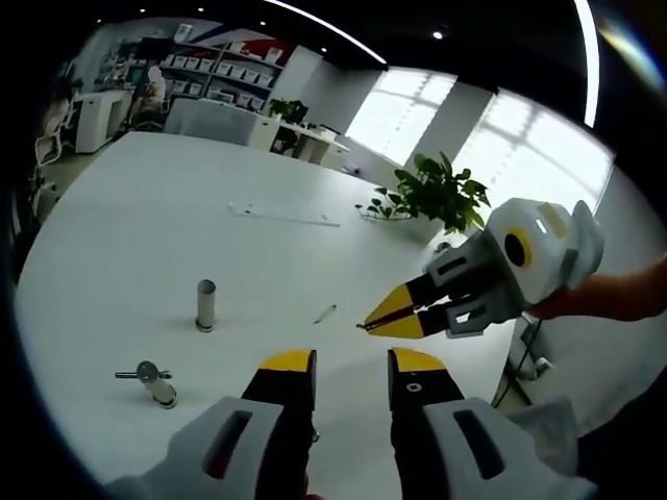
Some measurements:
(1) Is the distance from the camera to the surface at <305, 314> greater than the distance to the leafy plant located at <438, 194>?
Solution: No
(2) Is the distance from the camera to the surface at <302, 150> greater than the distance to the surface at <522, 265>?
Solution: Yes
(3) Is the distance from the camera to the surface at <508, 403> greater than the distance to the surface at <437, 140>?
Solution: No
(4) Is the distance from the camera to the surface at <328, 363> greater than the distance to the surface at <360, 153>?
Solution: No
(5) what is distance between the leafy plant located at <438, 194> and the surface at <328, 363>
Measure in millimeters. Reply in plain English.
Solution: The actual distance between the leafy plant located at <438, 194> and the surface at <328, 363> is close to 716 mm.
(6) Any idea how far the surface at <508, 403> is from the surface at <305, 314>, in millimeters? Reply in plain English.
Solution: The estimated distance from the surface at <305, 314> to the surface at <508, 403> is 1847 mm.
